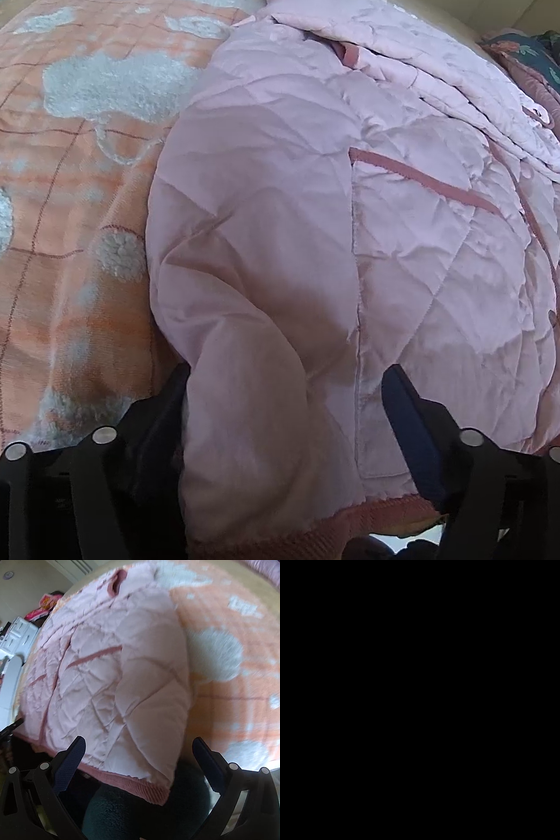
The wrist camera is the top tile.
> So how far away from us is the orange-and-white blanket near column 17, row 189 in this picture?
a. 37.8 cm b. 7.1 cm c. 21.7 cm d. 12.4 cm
d
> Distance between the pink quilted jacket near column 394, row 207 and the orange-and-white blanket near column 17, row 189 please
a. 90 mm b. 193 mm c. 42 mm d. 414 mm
b
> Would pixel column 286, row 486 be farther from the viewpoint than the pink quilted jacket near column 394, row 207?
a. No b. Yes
a
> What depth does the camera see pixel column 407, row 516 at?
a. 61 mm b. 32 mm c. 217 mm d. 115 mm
d
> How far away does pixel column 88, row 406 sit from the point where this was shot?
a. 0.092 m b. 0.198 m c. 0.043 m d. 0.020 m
a
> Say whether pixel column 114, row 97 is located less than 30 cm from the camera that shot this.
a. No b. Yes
b
